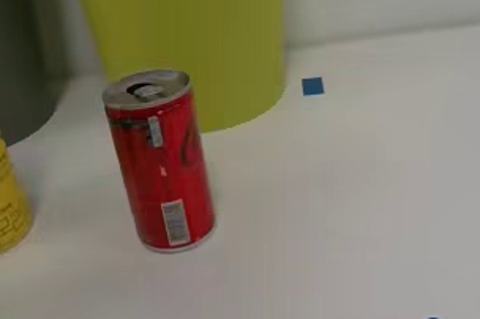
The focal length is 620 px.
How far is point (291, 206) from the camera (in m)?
0.417
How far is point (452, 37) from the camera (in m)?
0.621
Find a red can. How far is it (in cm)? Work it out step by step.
Pixel: (160, 160)
Endpoints: (143, 71), (176, 250)
Apparent span = √((176 − 143)² + (250 − 71)²) = 182 px
Real span ≈ 11.3 cm
Depth = focal length × real span ÷ apparent span = 620 × 11.3 ÷ 182 = 38.5 cm
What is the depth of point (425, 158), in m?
0.439
